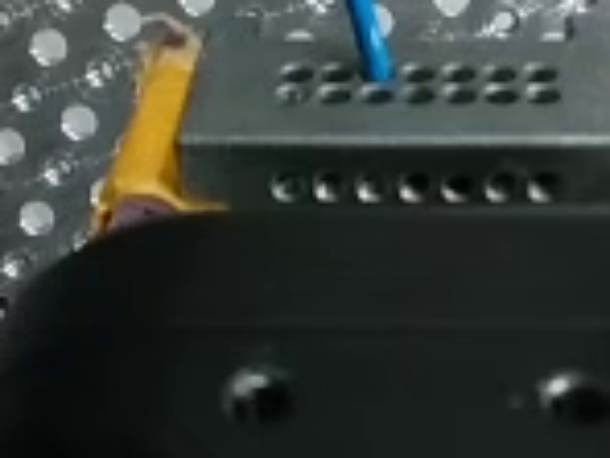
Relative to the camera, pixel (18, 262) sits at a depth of 331 mm.
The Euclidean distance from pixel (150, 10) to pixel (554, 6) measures 100 mm.
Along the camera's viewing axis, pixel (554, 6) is 299 mm out.
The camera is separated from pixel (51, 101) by 318 mm.
